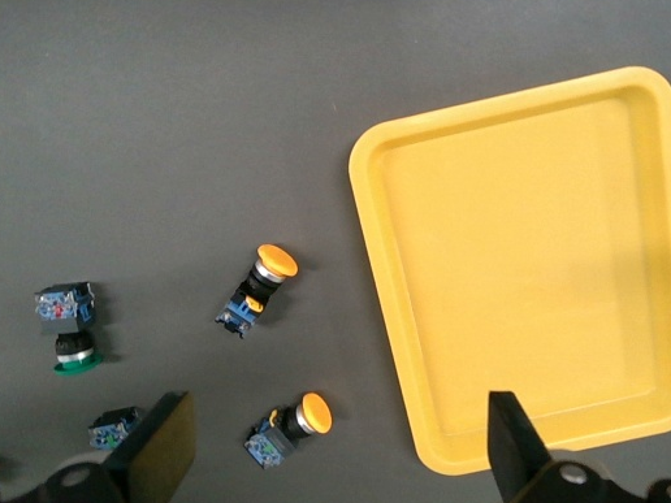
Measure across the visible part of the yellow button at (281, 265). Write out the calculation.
Real size ~ 3.7 cm
Edge pixels: (262, 246), (292, 276)
Size in pixels = sqrt((292 - 262)**2 + (276 - 246)**2) = 42 px
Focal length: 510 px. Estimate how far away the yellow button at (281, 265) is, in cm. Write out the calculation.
Depth = focal length * real size / size in pixels = 510 * 3.7 / 42 = 44.9 cm
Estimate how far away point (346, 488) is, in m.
0.513
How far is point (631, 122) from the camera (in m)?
0.424
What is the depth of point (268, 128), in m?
0.428
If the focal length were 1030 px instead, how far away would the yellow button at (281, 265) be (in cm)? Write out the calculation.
Depth = focal length * real size / size in pixels = 1030 * 3.7 / 42 = 90.7 cm
